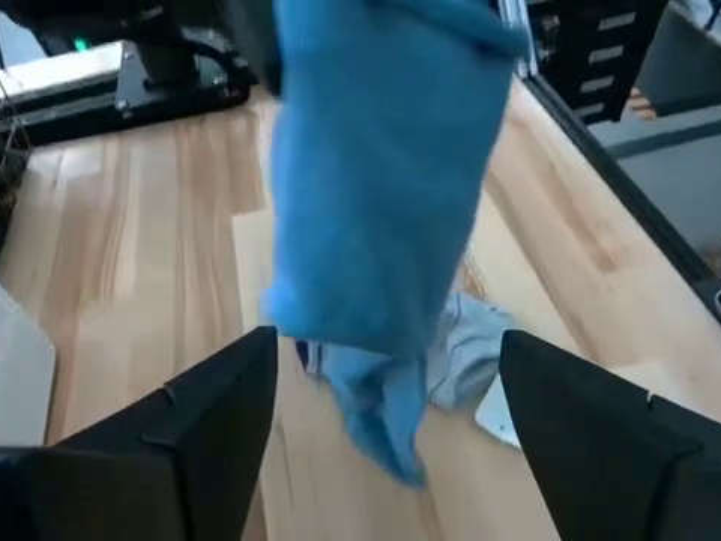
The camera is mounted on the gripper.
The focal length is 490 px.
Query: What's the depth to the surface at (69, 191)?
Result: approximately 480 mm
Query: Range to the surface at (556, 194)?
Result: approximately 411 mm
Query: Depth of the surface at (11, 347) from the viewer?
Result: approximately 303 mm
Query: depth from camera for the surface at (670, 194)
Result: approximately 1541 mm
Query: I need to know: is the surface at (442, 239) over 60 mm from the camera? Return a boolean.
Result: true
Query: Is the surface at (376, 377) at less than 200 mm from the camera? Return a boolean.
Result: true
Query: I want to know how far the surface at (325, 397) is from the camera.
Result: approximately 323 mm
